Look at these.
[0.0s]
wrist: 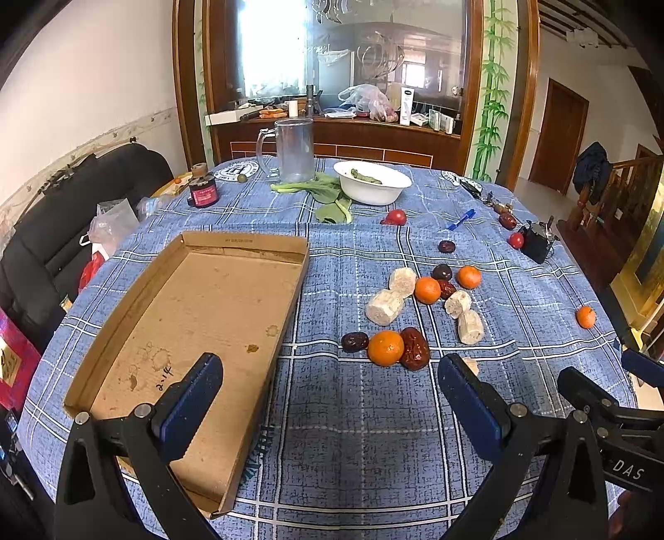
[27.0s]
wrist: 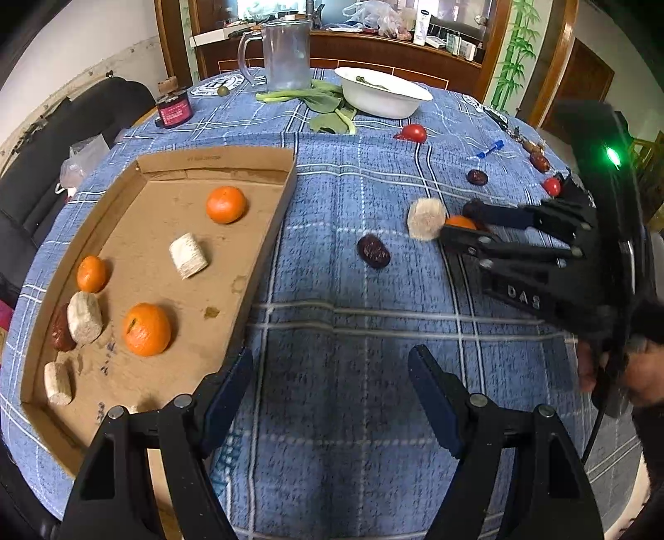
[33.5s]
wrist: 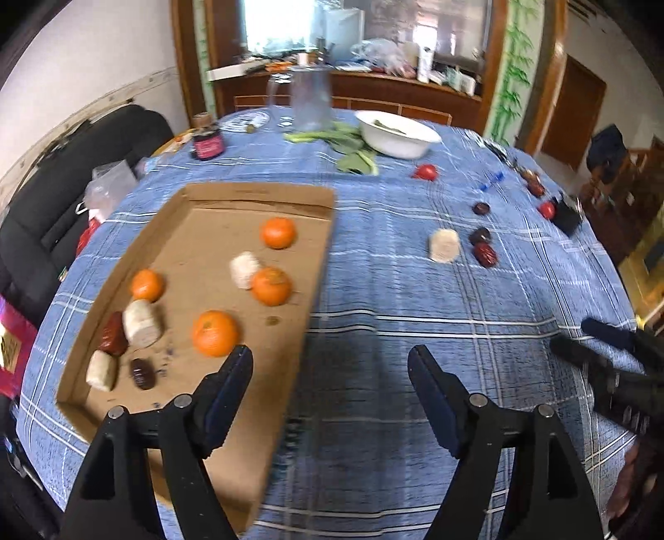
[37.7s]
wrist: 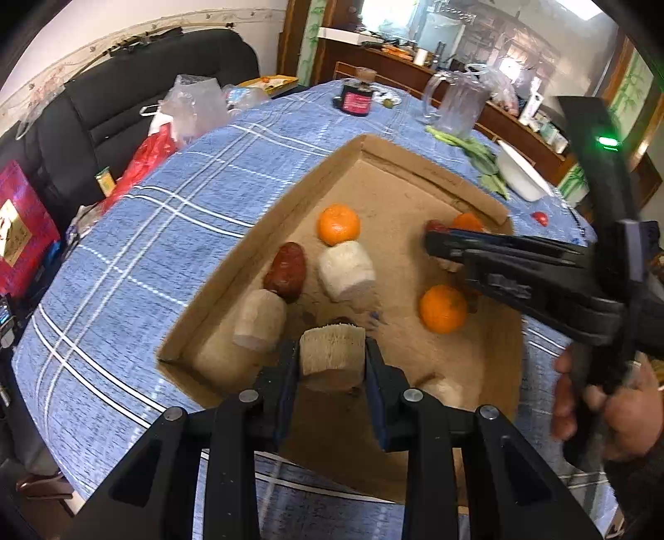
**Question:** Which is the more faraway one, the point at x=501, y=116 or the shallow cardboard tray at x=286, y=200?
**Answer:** point at x=501, y=116

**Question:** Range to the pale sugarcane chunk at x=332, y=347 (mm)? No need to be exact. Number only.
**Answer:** 104

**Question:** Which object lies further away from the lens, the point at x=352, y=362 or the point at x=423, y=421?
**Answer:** point at x=352, y=362

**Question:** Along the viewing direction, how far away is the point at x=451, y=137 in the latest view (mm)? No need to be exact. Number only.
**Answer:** 396

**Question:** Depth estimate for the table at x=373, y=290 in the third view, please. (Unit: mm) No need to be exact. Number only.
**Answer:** 227

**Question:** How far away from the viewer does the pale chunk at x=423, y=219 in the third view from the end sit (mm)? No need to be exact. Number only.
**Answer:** 191

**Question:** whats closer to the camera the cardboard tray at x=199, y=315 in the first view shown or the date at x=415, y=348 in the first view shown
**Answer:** date

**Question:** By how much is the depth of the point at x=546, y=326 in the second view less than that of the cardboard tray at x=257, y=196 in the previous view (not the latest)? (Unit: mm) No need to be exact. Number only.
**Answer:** 110

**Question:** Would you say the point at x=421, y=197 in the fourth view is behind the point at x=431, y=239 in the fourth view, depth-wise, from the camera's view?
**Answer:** yes

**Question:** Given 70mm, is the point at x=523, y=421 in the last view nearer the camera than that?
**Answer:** no

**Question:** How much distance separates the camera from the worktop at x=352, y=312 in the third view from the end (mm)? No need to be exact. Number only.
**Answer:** 171

